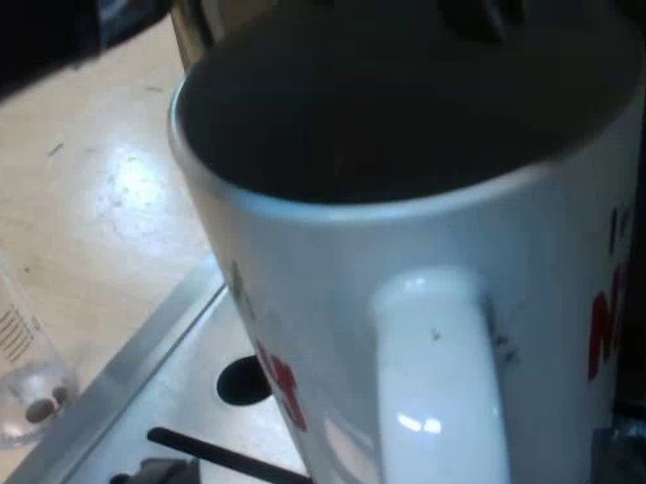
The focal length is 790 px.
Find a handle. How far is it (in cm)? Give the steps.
Position in the image: (445, 462)
Endpoints: (382, 454), (505, 441)
Apparent size = sqrt((505 - 382)^2 + (454 - 441)^2) = 124 px
Physical size ≈ 1.5 cm
Distance = focal length * physical size / apparent size = 790 * 1.5 / 124 = 9.6 cm
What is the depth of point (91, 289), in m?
0.346
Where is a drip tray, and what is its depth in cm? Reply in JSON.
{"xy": [184, 391], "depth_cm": 21.8}
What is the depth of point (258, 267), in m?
0.123
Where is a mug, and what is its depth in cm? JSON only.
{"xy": [414, 343], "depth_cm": 10.6}
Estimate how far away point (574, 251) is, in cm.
12.7
